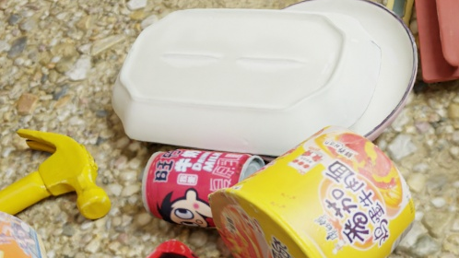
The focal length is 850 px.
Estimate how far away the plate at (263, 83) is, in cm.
77.1
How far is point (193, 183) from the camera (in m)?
0.703
